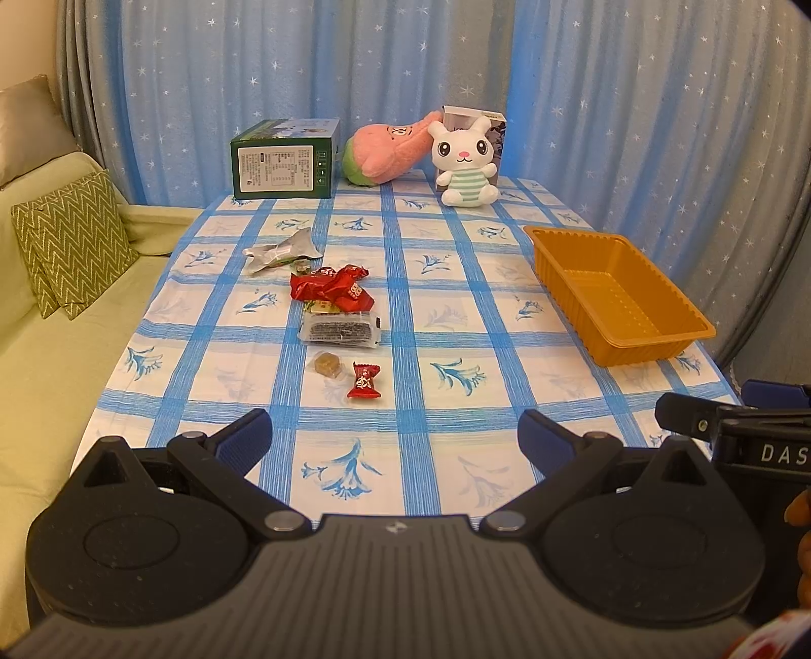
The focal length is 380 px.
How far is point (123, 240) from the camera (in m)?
1.035
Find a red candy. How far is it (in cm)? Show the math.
Position in the image: (364, 371)
Endpoints: (363, 397), (364, 364)
Size in the image = sqrt((364 - 363)**2 + (397 - 364)**2) = 33 px
Physical size ~ 3.2 cm
Distance from the camera = focal length * physical size / size in the image = 380 * 3.2 / 33 = 36.8 cm
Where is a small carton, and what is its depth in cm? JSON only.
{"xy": [457, 117], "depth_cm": 69.3}
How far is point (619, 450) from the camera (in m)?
0.079
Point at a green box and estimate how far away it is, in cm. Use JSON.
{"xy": [280, 158], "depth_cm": 65.5}
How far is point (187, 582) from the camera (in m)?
0.040
